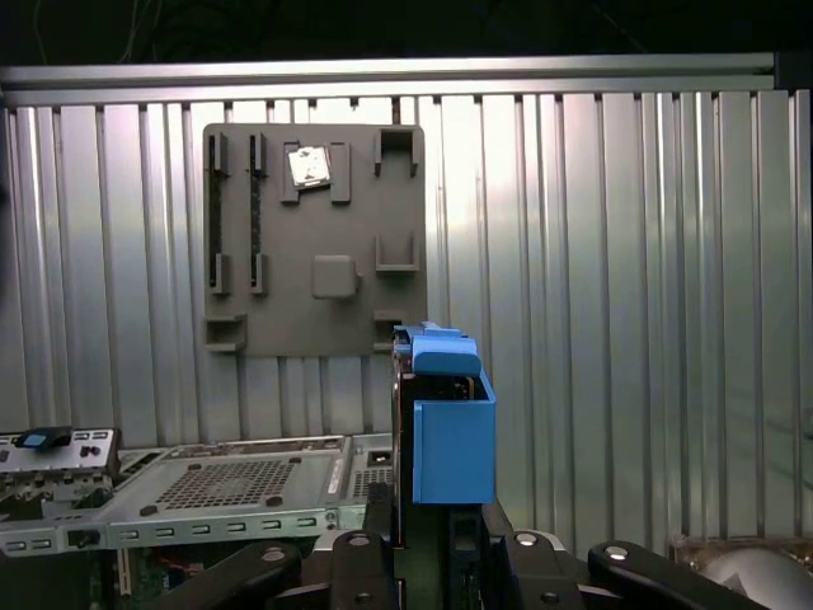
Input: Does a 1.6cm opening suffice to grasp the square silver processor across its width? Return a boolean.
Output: false
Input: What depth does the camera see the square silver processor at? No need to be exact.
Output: 46cm
